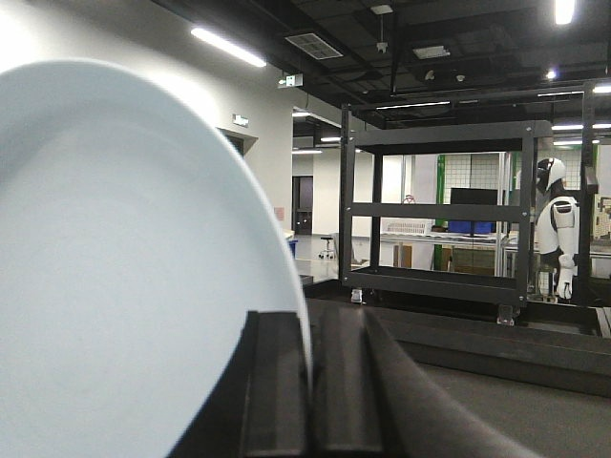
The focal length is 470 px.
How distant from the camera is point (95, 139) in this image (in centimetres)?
15.8

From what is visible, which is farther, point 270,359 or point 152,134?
point 152,134

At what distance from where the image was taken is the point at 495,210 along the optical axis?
161.9 centimetres

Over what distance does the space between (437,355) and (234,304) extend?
3.354 feet

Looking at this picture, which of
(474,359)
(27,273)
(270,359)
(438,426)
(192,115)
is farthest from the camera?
(474,359)

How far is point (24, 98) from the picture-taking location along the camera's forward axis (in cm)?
15.5

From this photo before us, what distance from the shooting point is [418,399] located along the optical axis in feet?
0.254

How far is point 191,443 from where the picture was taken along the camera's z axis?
0.072 meters

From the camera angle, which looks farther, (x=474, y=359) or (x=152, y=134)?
(x=474, y=359)

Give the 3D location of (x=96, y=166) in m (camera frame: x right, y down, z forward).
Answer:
(-0.069, -0.016, 0.158)

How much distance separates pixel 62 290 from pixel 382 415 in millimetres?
124

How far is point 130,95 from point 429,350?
1.052 m

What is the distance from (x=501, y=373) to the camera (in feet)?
3.242

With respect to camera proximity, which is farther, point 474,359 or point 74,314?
point 474,359

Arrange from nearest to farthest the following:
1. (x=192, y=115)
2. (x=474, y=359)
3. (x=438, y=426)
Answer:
(x=438, y=426) < (x=192, y=115) < (x=474, y=359)

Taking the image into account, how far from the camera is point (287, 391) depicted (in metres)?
0.083

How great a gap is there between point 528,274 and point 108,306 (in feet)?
5.316

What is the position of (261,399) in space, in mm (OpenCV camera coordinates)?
(-7, 32, 81)

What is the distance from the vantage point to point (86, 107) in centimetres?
15.3

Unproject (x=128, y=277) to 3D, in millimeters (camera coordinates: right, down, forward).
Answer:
(-56, 20, 152)

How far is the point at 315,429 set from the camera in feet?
0.254
